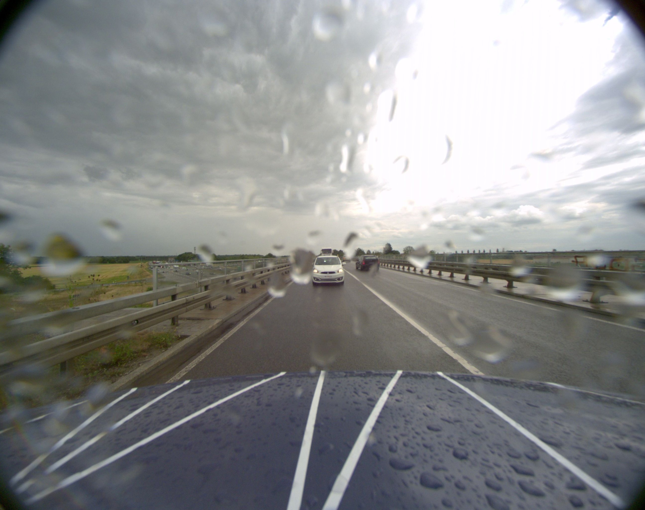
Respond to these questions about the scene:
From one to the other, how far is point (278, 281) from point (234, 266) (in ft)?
11.6

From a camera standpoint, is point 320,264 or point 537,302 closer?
point 537,302

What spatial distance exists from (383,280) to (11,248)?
98289 millimetres

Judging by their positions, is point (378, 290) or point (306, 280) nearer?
point (378, 290)

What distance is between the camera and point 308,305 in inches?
294

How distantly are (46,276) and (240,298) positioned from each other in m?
99.3

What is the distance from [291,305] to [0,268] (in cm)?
9442

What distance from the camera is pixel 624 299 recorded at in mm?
5035

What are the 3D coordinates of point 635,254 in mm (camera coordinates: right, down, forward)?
(10195, -93, 7399)

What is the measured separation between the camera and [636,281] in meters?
5.01

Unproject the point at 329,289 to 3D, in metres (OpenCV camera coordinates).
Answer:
(0.25, 1.52, 10.83)

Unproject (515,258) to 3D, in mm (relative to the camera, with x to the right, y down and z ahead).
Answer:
(10245, 48, 12087)

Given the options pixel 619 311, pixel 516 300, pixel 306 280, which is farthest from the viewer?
pixel 306 280

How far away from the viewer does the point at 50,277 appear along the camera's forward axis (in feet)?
222

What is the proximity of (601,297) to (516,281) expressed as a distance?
2503 mm

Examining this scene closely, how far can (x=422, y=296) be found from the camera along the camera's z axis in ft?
27.4

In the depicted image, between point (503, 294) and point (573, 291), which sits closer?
point (573, 291)

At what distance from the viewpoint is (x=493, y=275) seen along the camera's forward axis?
8981 mm

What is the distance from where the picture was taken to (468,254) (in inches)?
634

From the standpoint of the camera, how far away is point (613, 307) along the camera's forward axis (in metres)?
5.71

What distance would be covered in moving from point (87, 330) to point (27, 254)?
329 feet

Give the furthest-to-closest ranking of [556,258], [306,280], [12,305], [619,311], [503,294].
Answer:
1. [12,305]
2. [306,280]
3. [556,258]
4. [503,294]
5. [619,311]

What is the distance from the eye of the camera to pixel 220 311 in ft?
21.4
